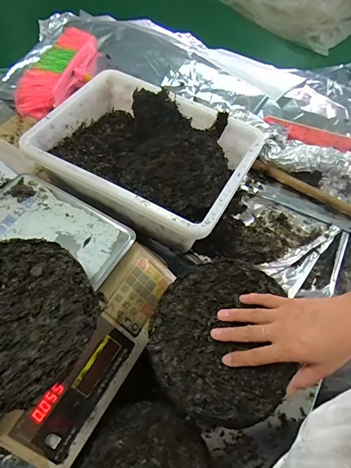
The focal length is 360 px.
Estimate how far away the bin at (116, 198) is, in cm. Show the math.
Edge pixels: (32, 126), (219, 218)
True span across the view ~ 39.1 cm
Span in pixels = sqrt((219 - 32)**2 + (218 - 126)**2) = 208 px
Distance = focal length * true span / span in pixels = 360 * 39.1 / 208 = 67.7 cm
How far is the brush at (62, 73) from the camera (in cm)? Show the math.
Edge pixels: (94, 36), (19, 114)
True span across the view ~ 27.0 cm
Span in pixels = sqrt((94 - 19)**2 + (114 - 36)**2) = 108 px
Distance = focal length * true span / span in pixels = 360 * 27.0 / 108 = 90.0 cm
